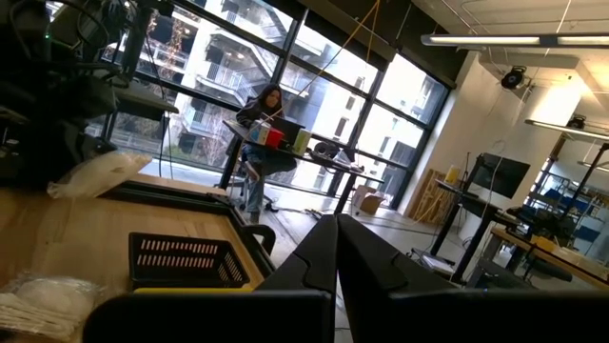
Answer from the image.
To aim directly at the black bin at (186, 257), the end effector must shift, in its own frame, down.
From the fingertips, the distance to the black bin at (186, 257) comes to 44.8 centimetres.
